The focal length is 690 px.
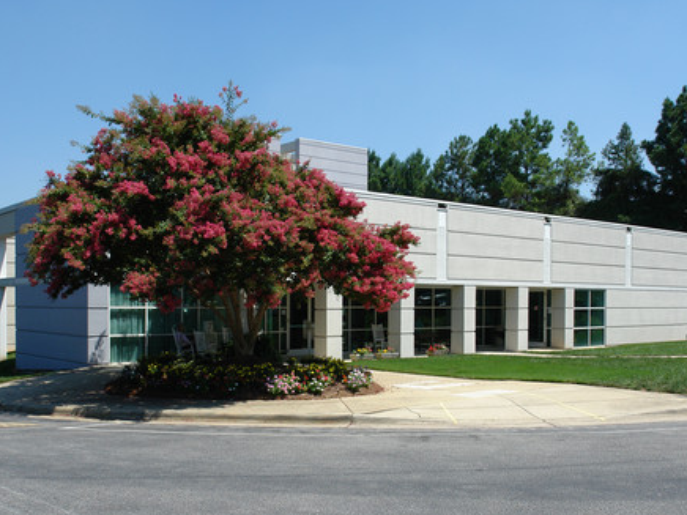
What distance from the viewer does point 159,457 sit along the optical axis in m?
8.64

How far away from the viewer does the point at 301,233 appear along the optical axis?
13447mm

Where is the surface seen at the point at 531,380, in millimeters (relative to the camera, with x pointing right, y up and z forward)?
(4434, -2895, 16465)

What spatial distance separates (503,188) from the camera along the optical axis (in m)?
58.0

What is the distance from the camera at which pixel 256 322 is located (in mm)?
15448

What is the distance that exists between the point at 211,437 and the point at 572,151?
54056 millimetres

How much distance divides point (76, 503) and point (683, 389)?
11835mm

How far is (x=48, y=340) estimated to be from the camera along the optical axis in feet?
73.6

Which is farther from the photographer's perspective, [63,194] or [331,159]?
[331,159]

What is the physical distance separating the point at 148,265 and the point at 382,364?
393 inches

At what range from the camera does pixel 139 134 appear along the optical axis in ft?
46.1

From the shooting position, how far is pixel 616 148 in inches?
2339

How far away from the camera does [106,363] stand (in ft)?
67.1

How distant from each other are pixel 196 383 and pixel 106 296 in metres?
7.24

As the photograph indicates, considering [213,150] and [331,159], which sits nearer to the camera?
[213,150]

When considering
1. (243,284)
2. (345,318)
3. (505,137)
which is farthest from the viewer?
(505,137)

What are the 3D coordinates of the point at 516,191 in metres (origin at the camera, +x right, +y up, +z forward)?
(14.20, 5.46, 57.46)

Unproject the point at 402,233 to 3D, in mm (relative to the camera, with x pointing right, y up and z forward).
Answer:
(1288, 518, 15207)

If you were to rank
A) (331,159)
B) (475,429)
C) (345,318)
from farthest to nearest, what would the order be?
(331,159)
(345,318)
(475,429)

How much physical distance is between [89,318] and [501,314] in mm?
16869

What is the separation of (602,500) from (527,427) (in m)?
4.63

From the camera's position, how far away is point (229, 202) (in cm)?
1256
